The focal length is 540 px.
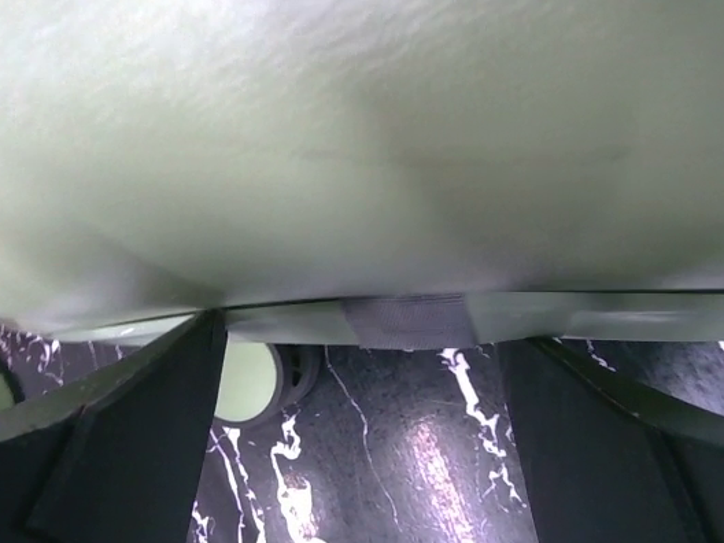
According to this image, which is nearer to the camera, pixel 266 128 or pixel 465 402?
pixel 266 128

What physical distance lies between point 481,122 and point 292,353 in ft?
0.70

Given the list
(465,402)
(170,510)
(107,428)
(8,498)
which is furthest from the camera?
(465,402)

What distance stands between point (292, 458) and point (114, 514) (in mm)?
221

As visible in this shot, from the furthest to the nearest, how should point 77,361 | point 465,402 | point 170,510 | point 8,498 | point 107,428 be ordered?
point 77,361 → point 465,402 → point 170,510 → point 107,428 → point 8,498

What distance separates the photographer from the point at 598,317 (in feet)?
0.36

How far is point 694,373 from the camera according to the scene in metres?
0.21

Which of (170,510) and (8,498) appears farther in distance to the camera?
(170,510)

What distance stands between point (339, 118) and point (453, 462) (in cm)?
22.6

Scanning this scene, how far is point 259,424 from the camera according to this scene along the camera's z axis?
0.31 metres

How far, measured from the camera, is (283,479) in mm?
300

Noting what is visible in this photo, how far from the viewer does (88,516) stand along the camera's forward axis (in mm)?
78

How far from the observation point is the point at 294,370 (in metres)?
0.27

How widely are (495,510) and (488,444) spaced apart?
0.097 ft

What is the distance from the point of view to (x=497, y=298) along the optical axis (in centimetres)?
10.5

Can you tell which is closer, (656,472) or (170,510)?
(656,472)

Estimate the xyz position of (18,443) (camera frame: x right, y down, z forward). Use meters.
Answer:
(-0.041, 0.021, 0.064)

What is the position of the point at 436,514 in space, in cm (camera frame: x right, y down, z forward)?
(3.6, 11.7, 26.0)

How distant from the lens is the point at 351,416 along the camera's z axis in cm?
28.2

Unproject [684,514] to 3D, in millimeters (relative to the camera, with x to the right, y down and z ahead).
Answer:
(37, 28, 62)

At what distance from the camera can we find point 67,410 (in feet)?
0.27

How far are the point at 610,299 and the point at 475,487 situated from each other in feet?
0.58

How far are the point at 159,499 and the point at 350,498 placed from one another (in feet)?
0.64
